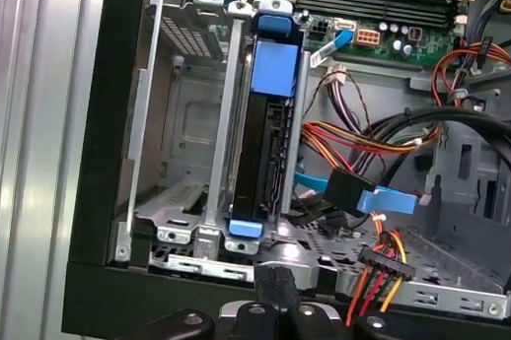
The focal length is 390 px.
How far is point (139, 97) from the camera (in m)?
0.19
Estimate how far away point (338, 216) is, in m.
0.29
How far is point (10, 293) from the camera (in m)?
0.37
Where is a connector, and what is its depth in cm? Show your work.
Position in the image: (369, 257)
Opposite edges: (360, 253), (414, 276)
Size in pixels = √((414 − 360)² + (276 − 253)²) = 59 px
Real size ≈ 2.5 cm
Depth = focal length × real size / size in pixels = 390 × 2.5 / 59 = 16.5 cm
